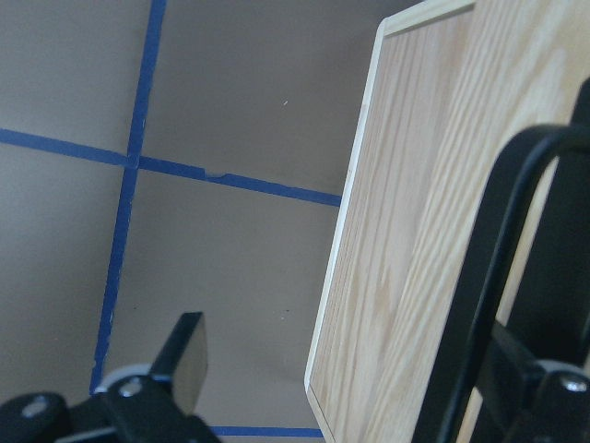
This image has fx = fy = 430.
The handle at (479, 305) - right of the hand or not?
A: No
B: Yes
B
